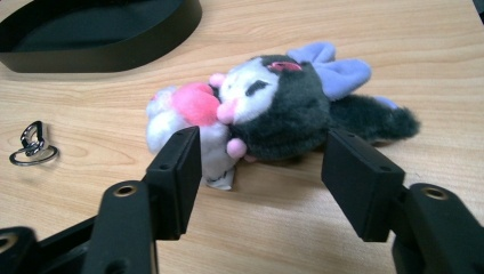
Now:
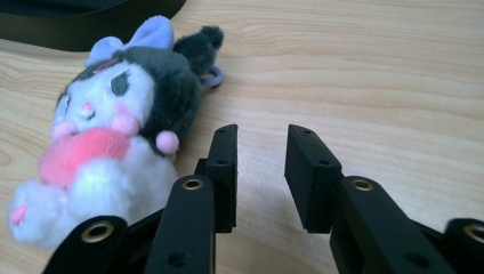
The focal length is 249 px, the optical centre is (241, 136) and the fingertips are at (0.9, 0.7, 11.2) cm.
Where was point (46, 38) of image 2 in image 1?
[98, 64]
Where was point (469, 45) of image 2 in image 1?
[443, 9]
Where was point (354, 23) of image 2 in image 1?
[341, 10]
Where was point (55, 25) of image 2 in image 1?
[106, 52]
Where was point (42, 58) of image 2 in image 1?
[96, 80]
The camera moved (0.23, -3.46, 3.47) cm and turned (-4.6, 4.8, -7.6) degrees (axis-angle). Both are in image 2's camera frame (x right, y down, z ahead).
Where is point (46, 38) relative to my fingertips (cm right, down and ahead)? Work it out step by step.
Same point in image 1: (98, 64)
Lens distortion: small
With the camera's turn undone = (98, 64) rotated by (4.6, -4.8, 7.6) degrees = (77, 16)
Shift in x = 77 − 46 = 31 px
Pixels from centre = 77 − 241 = -164 px
Depth = (focal length × move right − pixels from centre × move ahead) / shift = (249 × 0.23 − (-164) × 3.47) / 31 = (57.27 − (-569.08)) / 31 = 626.35 / 31 = 20.2 cm
Right of the camera ≈ -16.0 cm
Down from the camera ≈ -8.1 cm
From the fingertips = (right, down, depth) − fingertips = (-16.0, -8.1, 20.2) − (0.9, 0.7, 11.2) = (-16.9, -8.8, 9.0) cm
Would closing now pinch that exact spot? no
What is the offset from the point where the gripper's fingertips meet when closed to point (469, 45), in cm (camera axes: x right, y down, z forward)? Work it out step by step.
Same point in image 1: (443, 9)
Lens distortion: small
With the camera's turn undone = (443, 9) rotated by (4.6, -4.8, 7.6) degrees = (433, 18)
Shift in x = 433 − 469 = -36 px
Pixels from centre = 433 − 241 = 192 px
Depth = (focal length × move right − pixels from centre × move ahead) / shift = (249 × 0.23 − 192 × 3.47) / (-36) = (57.27 − 666.24) / (-36) = -608.97 / (-36) = 16.9 cm
Right of the camera ≈ 15.6 cm
Down from the camera ≈ -6.3 cm
From the fingertips = (right, down, depth) − fingertips = (15.6, -6.3, 16.9) − (0.9, 0.7, 11.2) = (14.7, -7.0, 5.7) cm
Would closing now pinch that exact spot? no
